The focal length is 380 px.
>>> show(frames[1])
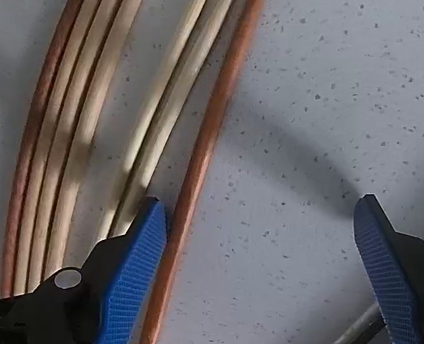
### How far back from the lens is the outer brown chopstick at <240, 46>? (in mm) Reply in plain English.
Its depth is about 98 millimetres.

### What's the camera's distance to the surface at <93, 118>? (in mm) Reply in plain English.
114 millimetres.

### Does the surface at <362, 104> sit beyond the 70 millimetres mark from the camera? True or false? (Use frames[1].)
true

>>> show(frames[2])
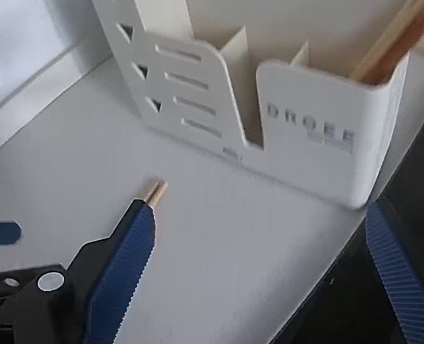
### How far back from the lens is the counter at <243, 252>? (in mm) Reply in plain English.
250 millimetres or so.

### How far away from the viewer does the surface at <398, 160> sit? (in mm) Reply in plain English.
258 millimetres or so.

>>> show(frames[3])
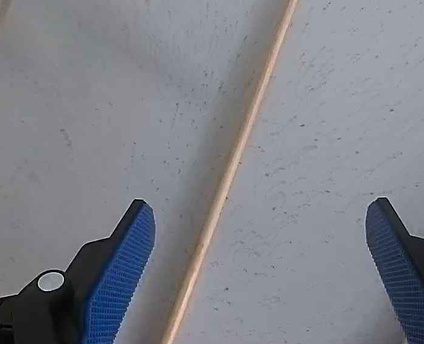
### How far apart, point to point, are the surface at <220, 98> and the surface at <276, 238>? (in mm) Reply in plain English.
Best guess: 66 millimetres.

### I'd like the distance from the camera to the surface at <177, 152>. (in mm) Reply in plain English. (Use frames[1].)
That's 112 millimetres.

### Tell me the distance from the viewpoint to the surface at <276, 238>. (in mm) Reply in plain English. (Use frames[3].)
It's about 159 millimetres away.

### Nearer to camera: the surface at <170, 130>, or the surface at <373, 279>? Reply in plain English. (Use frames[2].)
The closer one is the surface at <373, 279>.

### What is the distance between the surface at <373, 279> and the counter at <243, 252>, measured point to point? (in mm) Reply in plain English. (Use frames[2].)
~88 millimetres

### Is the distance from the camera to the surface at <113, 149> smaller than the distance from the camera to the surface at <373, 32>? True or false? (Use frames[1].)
false

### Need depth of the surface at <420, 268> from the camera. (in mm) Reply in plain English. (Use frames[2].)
73 millimetres, roughly.

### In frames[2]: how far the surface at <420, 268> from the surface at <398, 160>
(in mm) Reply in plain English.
It comes to 210 millimetres.

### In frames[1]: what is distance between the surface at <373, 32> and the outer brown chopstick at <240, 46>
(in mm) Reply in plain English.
Around 38 millimetres.

